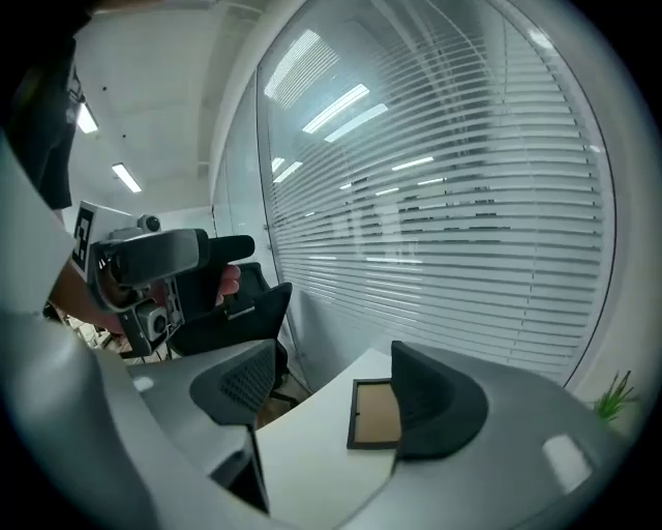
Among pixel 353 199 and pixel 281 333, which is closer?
pixel 353 199

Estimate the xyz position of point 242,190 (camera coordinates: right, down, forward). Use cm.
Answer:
(-67.9, -55.3, 104.9)

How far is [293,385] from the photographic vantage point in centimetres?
107.6

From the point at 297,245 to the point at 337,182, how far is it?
0.324 meters

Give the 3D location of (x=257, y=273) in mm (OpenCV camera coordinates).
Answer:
(-299, 45, 598)

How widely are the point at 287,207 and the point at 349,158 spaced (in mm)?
362

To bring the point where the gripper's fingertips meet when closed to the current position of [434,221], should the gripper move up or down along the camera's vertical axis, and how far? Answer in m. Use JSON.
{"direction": "up", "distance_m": 0.138}

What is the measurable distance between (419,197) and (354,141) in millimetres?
230

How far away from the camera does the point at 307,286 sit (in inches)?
26.23

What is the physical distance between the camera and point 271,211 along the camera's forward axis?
0.758m

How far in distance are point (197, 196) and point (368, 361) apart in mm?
5283

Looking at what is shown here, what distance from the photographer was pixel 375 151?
32.2cm

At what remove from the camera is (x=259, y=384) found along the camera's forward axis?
0.215ft

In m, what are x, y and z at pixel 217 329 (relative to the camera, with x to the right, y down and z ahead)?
(-0.389, 0.230, 0.445)

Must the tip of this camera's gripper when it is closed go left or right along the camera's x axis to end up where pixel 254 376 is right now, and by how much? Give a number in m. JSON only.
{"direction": "left", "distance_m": 0.031}

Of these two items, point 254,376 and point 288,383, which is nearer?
point 254,376

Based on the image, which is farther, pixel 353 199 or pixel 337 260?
pixel 337 260

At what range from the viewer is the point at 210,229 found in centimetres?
375.8

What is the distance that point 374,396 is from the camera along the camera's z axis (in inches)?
10.38

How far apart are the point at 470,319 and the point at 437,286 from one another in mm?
102

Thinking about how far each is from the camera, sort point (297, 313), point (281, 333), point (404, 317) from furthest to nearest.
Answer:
point (281, 333), point (297, 313), point (404, 317)

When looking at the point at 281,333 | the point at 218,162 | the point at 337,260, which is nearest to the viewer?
the point at 337,260

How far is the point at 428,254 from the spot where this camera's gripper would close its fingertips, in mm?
299

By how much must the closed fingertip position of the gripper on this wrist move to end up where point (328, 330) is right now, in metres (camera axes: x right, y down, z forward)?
(-0.003, 0.232, 0.519)

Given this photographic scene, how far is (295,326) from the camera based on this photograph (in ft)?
2.909

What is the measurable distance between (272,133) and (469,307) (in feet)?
3.225

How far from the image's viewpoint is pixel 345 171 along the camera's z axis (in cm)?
39.5
